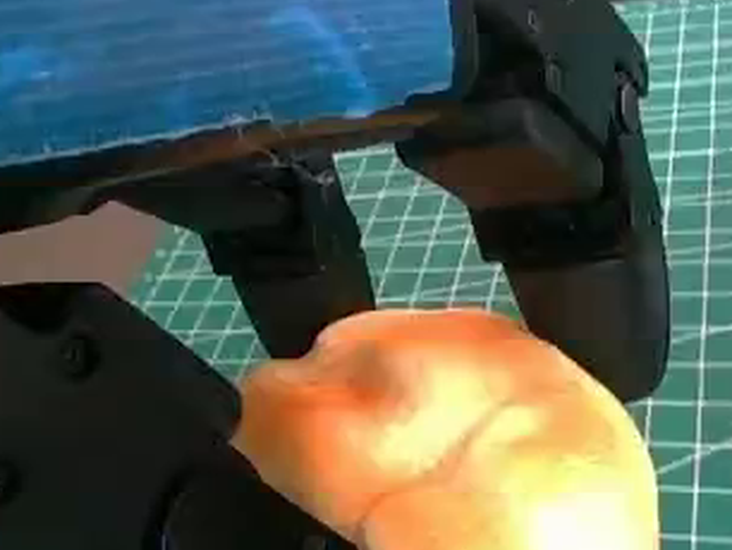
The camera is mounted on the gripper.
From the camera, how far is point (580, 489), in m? I'd say 0.12 meters.
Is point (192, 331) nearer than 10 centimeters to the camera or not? No.
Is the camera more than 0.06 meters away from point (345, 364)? Yes.
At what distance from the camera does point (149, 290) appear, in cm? Depth: 26 centimeters.
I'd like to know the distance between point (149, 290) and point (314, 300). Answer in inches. That's roughly 5 inches.
